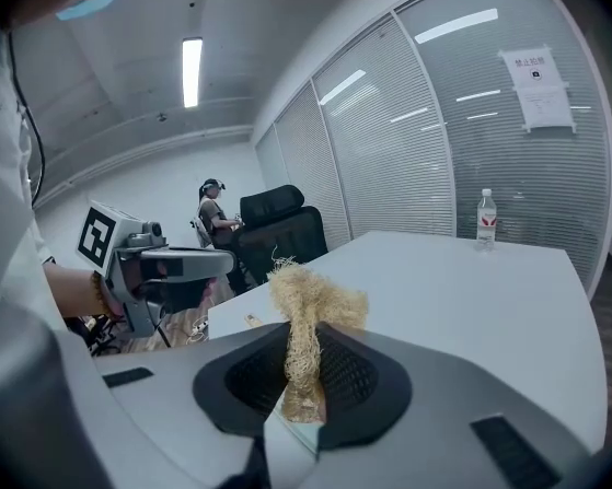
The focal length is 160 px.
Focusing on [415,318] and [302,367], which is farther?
[415,318]

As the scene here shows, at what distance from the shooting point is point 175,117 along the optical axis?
2.01 meters

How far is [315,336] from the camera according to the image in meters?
0.10

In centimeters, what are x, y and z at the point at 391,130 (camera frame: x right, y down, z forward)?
(63.9, -85.8, 102.6)

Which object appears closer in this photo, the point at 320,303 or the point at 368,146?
the point at 320,303

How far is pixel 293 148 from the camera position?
6.771ft

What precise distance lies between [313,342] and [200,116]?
3904 mm

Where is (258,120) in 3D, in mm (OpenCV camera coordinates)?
(-845, -2208, 2521)

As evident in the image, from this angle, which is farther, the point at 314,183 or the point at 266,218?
the point at 314,183

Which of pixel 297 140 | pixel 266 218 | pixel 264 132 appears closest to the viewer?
pixel 266 218

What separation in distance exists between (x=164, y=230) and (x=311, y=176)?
9.443ft

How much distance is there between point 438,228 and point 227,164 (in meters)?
3.57

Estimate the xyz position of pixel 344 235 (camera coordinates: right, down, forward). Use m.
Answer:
(0.444, -0.102, 1.898)

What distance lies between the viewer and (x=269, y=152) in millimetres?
2644

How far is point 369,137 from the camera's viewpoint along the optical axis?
1.19m

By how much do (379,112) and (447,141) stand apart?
22.19 inches

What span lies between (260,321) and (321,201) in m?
1.77

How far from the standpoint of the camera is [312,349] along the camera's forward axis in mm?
94

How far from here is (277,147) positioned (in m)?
2.38

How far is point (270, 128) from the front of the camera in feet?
7.65

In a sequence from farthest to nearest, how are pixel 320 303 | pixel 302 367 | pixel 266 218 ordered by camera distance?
1. pixel 266 218
2. pixel 320 303
3. pixel 302 367

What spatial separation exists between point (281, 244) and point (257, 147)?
2.98m

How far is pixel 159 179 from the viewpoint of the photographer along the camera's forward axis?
2478 mm
